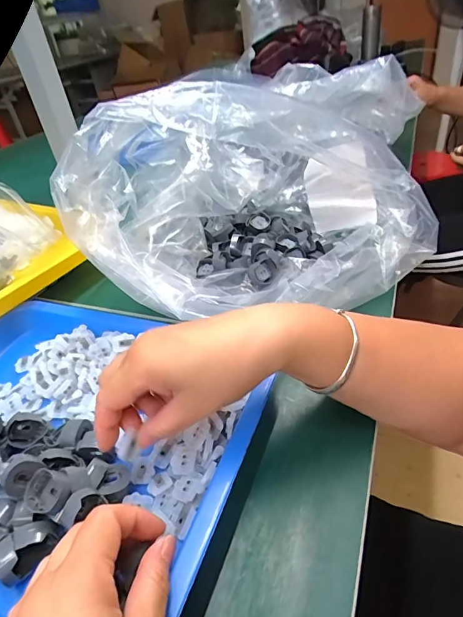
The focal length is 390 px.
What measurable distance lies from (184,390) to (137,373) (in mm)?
31

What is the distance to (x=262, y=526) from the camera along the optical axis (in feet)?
0.861

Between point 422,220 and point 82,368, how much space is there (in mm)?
400

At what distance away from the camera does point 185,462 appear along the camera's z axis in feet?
0.934

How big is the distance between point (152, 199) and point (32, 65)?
24.4 cm

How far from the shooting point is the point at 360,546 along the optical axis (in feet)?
0.804

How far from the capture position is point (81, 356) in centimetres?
38.6

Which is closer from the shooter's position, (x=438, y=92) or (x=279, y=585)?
(x=279, y=585)

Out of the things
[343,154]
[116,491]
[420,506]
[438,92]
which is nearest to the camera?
[116,491]

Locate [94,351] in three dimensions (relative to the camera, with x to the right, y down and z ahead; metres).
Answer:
(-0.135, 0.043, 0.387)

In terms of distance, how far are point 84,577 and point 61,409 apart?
0.200 metres

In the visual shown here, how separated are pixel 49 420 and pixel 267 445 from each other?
0.620ft

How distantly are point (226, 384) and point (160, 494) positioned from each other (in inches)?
4.03

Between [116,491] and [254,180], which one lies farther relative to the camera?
[254,180]

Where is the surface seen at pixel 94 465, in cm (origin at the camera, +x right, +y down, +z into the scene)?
(-10.1, 11.5, 28.8)

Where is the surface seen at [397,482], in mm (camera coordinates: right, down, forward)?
(245, 258, 578)

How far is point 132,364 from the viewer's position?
0.240 m

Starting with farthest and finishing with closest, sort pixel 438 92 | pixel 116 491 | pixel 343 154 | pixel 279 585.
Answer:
pixel 438 92 → pixel 343 154 → pixel 116 491 → pixel 279 585

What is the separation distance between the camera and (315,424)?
319 mm

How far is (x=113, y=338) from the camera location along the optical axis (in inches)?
15.27

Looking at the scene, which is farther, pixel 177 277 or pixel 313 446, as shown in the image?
pixel 177 277

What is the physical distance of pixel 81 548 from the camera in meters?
0.185

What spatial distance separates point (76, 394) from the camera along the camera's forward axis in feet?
1.177
